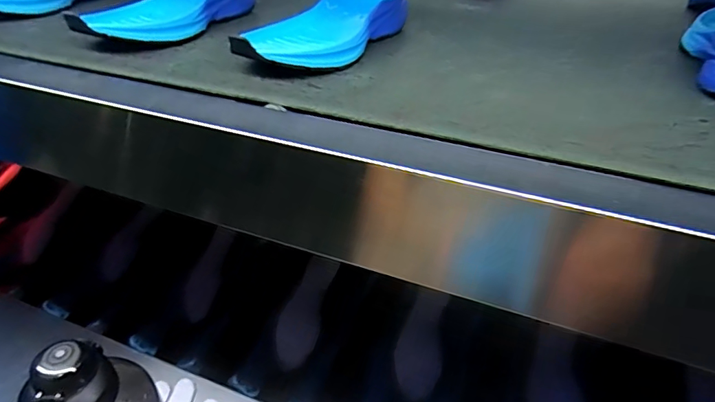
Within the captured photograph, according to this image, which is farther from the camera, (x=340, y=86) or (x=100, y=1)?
(x=100, y=1)

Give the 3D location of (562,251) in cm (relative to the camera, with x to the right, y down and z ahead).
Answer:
(19.1, 4.8, 41.7)

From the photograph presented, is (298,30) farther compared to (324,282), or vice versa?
(324,282)

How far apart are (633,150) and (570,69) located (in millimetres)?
153

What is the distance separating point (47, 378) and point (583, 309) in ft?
1.57

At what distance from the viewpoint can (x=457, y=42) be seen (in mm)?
474

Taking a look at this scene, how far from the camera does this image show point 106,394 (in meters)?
0.38

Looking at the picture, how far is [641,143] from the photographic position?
12.22 inches

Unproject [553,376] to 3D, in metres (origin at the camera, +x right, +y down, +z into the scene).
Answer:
(0.275, 0.248, 0.624)

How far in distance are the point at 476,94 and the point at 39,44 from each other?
0.42 meters

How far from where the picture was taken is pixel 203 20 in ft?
1.59

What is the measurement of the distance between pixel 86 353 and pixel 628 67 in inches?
22.24

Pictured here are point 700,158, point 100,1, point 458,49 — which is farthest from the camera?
point 100,1

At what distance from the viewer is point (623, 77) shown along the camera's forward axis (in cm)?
41.3

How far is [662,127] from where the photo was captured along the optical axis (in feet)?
1.08

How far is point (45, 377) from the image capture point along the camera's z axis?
0.36 meters

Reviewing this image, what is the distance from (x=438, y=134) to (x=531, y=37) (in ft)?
0.82

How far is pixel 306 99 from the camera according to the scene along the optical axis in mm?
358

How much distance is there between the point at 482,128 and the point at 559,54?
191 millimetres

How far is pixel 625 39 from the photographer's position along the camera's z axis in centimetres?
49.9

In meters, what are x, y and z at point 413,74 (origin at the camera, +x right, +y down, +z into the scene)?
(0.050, -0.113, 0.406)

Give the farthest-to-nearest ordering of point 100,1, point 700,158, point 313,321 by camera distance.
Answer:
point 313,321, point 100,1, point 700,158

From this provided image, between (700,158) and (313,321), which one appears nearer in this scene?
(700,158)
